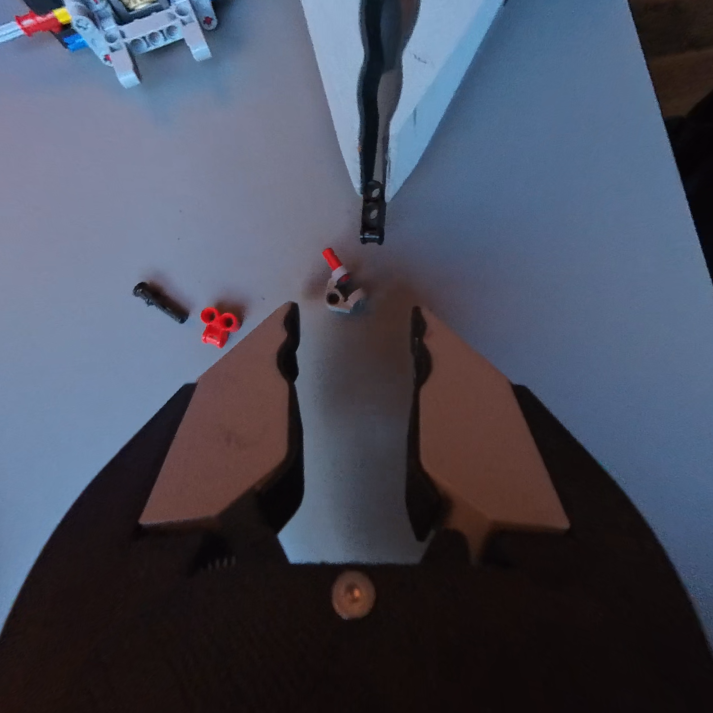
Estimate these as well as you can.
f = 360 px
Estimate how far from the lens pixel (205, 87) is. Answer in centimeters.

approximately 16.6cm

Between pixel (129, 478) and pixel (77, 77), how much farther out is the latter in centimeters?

approximately 9.5cm

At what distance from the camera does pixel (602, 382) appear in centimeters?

approximately 15.9cm

